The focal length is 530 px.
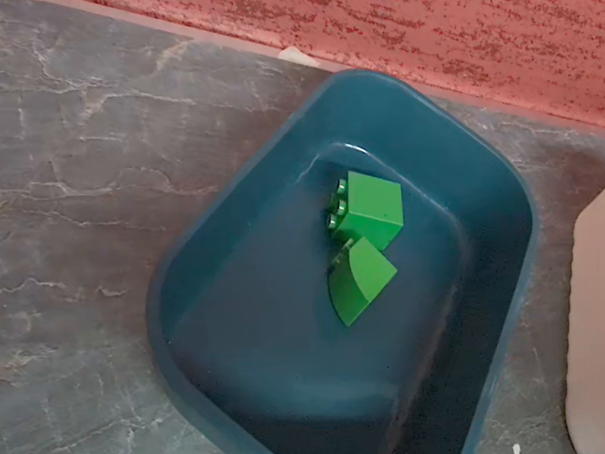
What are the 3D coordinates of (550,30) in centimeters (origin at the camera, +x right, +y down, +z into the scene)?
(22.3, -16.5, 45.6)

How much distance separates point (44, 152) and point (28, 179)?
0.79 inches

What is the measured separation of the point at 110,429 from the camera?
26.8cm

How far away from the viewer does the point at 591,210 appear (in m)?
0.41

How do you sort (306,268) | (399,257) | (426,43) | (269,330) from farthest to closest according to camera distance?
(426,43)
(399,257)
(306,268)
(269,330)

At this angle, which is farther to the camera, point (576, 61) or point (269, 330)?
point (576, 61)

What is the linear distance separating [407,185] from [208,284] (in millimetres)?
168

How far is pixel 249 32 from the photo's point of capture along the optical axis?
45.4 cm

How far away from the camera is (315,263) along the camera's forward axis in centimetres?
34.3

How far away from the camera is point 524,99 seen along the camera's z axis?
20.79 inches

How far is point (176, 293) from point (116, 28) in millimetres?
215

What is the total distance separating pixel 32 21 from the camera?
1.225 feet

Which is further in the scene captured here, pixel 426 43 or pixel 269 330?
pixel 426 43

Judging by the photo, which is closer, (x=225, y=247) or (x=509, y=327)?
(x=509, y=327)

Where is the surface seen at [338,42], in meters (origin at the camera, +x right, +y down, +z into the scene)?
(0.033, -0.154, 0.464)

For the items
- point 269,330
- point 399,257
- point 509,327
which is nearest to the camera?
point 509,327

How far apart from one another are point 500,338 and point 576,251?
173mm

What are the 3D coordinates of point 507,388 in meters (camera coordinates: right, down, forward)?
(0.134, 0.097, 0.346)

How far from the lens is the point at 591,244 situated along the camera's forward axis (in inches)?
15.32

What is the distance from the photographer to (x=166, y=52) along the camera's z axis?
39.7cm

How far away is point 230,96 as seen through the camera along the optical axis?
0.40 metres

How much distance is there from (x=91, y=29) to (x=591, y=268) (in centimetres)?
39.5

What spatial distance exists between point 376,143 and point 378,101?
0.111 feet
